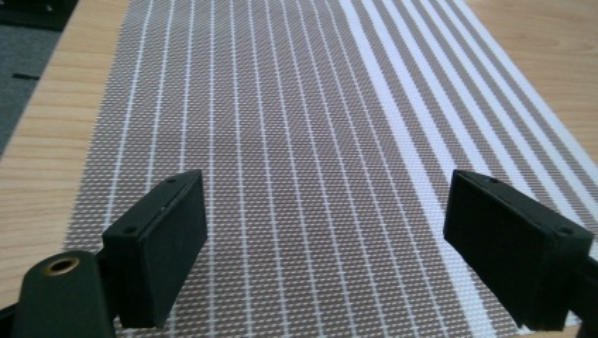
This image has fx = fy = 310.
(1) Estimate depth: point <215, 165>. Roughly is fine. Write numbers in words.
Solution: fourteen centimetres
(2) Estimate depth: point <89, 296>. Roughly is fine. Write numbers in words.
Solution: five centimetres
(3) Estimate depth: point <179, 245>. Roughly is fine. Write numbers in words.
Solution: eight centimetres
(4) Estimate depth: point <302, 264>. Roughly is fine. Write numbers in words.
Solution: twelve centimetres
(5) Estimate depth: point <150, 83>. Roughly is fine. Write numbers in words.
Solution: sixteen centimetres
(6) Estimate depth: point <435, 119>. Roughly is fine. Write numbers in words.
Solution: twenty centimetres
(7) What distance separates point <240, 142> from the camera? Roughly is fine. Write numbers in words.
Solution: fifteen centimetres
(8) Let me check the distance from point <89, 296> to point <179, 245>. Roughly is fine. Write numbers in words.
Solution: three centimetres
